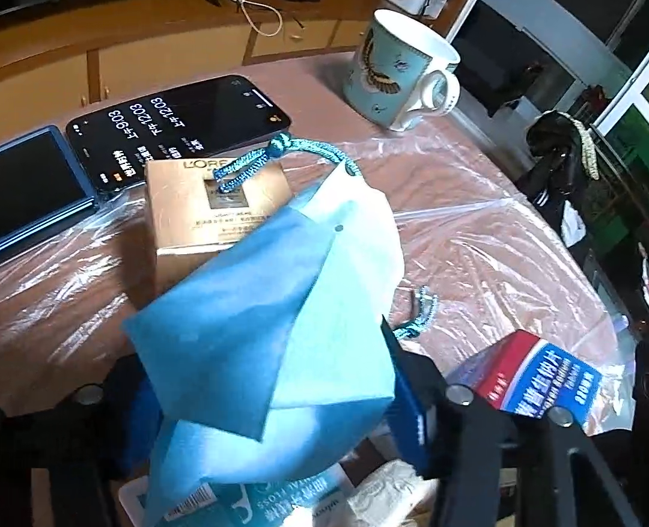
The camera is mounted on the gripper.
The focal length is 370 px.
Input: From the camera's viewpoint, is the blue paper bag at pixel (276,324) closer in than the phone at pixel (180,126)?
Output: yes
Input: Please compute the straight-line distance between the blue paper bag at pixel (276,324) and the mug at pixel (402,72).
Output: 252mm
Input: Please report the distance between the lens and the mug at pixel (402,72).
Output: 259mm
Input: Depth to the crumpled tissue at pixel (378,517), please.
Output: 114mm
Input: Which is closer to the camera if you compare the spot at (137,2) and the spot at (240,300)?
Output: the spot at (240,300)
